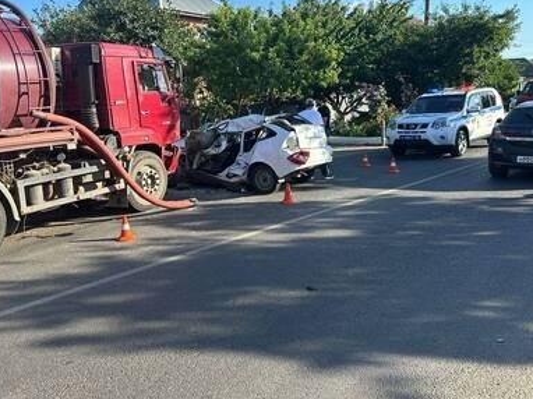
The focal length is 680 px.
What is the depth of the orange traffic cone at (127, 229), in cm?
870.3
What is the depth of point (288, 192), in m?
11.195
